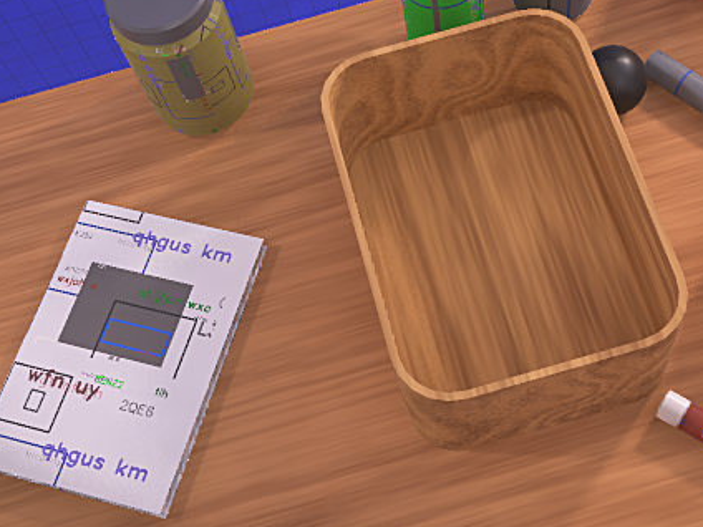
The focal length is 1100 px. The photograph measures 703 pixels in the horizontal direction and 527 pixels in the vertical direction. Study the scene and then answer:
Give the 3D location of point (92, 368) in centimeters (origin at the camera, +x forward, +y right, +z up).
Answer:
(63.7, -14.7, -6.0)

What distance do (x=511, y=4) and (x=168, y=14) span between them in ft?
0.764

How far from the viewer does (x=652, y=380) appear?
0.570 metres

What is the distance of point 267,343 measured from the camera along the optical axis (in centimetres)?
64.0

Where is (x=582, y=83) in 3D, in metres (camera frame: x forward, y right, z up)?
(0.614, 0.131, 0.102)

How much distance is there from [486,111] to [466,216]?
7.4 cm

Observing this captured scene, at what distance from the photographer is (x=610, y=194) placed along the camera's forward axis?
24.38 inches

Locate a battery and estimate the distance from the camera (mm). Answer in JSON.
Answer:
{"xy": [693, 90], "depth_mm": 653}

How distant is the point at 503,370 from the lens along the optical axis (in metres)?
0.608

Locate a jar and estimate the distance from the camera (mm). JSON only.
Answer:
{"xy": [179, 40], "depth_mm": 626}

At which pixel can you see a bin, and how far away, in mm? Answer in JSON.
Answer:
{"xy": [503, 229], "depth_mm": 646}

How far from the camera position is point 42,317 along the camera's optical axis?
2.152 feet

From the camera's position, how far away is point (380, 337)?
0.631m

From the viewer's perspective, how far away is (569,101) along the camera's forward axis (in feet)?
2.158

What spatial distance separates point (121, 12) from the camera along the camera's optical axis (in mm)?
621
